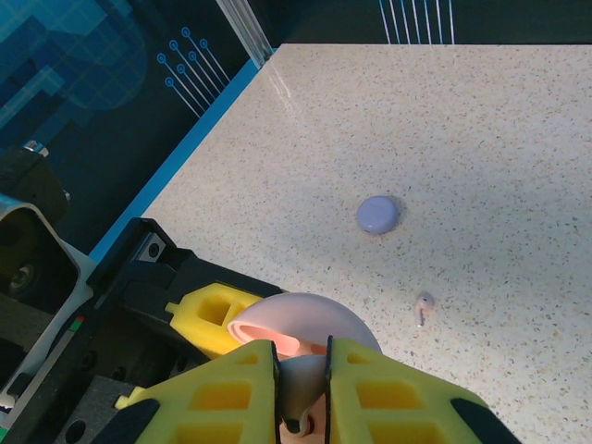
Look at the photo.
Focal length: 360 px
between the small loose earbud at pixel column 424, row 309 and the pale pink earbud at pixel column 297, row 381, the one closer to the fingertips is the pale pink earbud.
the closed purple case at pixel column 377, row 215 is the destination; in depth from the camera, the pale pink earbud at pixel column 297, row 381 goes farther
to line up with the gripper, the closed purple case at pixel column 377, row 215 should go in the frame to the left.
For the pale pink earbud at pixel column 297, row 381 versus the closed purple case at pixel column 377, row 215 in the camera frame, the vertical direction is down.
